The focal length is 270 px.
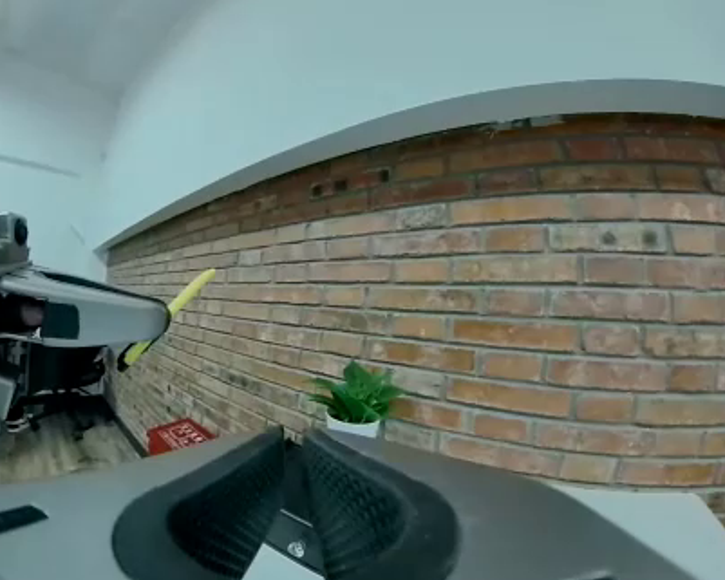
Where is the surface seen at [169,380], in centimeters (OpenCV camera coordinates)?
(-90.6, 45.0, 105.4)

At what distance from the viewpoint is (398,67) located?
0.492m

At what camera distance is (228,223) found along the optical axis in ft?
3.012

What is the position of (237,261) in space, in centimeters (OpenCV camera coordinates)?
(-42.9, -10.2, 87.3)

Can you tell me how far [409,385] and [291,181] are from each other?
26.01 inches

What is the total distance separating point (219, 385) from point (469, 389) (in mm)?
814

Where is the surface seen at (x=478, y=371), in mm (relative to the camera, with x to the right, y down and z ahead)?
(231, 157, 532)

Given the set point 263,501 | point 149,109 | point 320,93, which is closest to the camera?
point 263,501

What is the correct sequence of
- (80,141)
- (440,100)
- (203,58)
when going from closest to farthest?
(440,100) → (203,58) → (80,141)

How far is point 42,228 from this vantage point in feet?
4.282

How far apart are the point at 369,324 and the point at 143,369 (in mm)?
1428

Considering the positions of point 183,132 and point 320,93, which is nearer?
point 320,93

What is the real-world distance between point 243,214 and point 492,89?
0.813m

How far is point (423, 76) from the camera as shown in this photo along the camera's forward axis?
1.540 feet

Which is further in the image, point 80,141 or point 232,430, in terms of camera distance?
point 80,141

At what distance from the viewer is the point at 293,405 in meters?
0.716

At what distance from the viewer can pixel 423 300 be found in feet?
1.943

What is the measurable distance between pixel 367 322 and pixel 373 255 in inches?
6.22

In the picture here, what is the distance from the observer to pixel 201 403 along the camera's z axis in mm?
917

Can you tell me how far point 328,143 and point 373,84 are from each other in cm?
16.9

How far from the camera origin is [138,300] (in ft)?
0.425

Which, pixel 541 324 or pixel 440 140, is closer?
pixel 541 324

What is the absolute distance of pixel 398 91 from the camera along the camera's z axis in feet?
1.613
